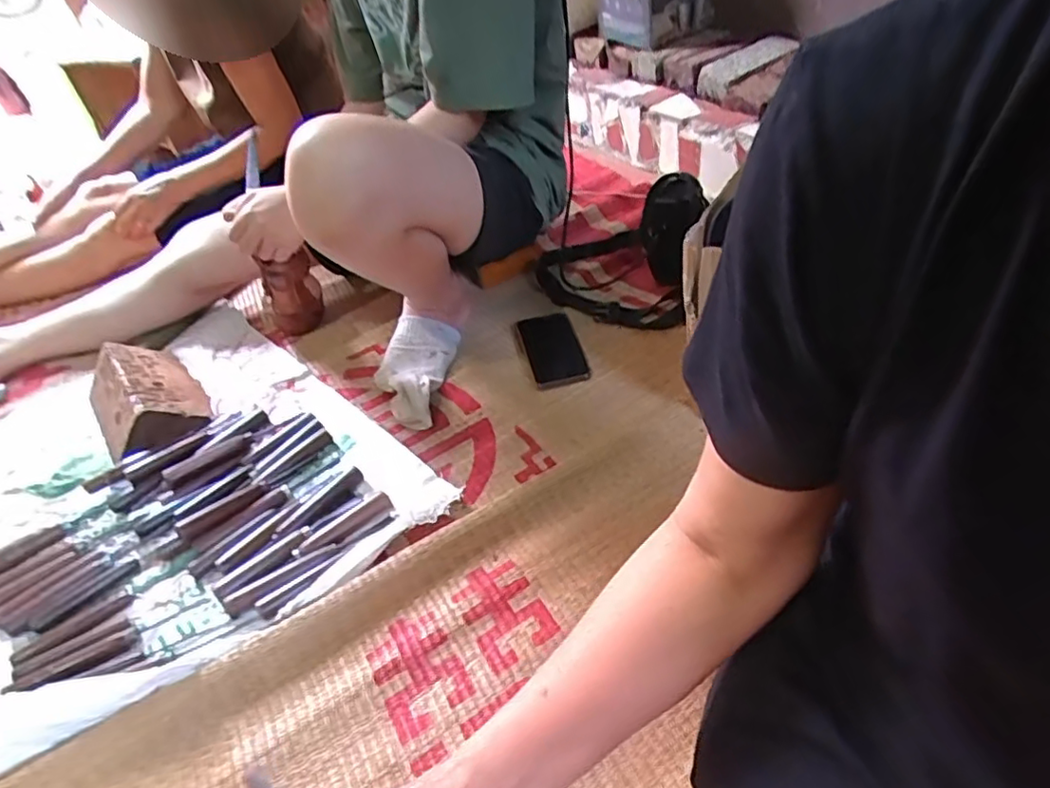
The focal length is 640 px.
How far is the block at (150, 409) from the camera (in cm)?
87.8
